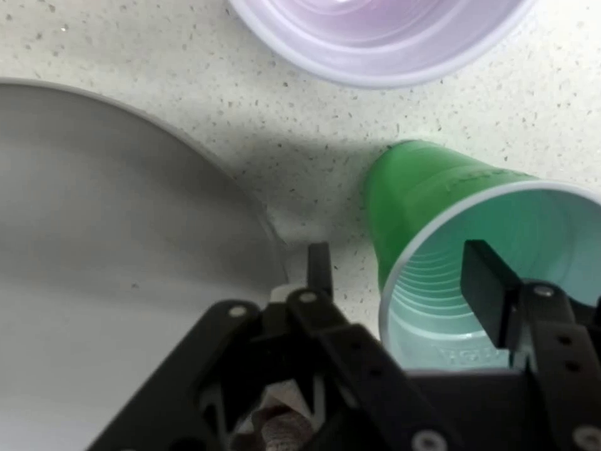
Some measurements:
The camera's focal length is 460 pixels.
point 122,76 distance from viewpoint: 23 centimeters
the grey plate at 67,220 depth value: 25 centimeters
point 78,25 depth from viewpoint: 22 centimeters
point 379,416 depth: 7 centimeters
camera range to point 544,39: 23 centimeters
point 379,416–the grey plate at 67,220 distance: 23 centimeters
nearest to cam (point 312,47|point 42,122): point 312,47
measured depth of point 126,251: 26 centimeters
